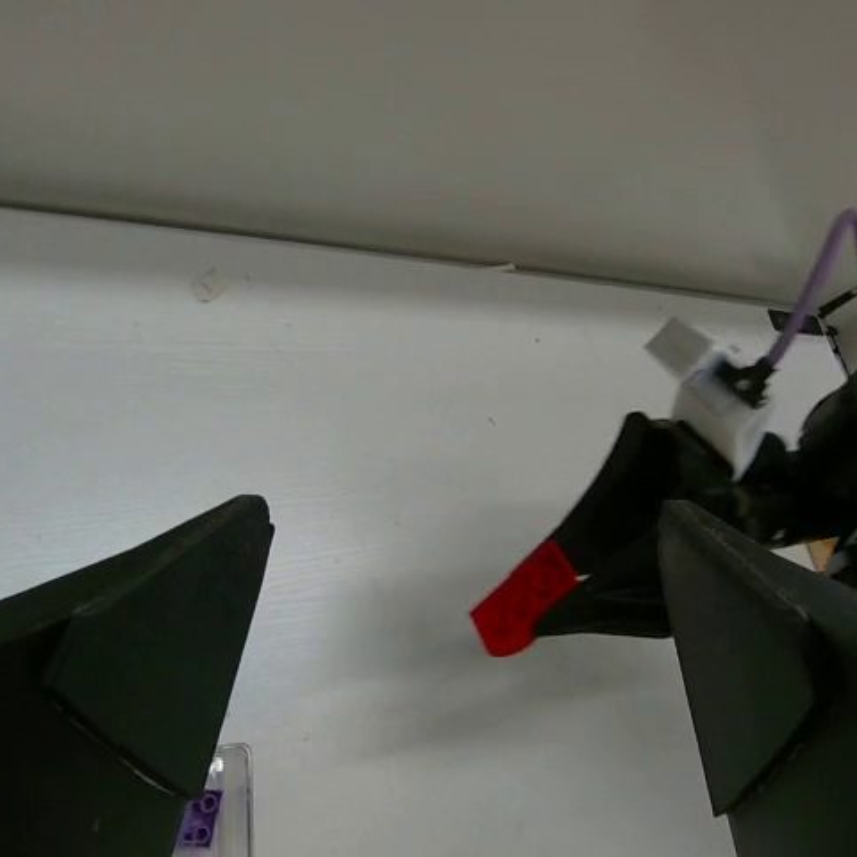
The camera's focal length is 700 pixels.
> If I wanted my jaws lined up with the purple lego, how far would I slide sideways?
Left 16.5 centimetres
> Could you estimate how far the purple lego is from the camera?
About 41.9 centimetres
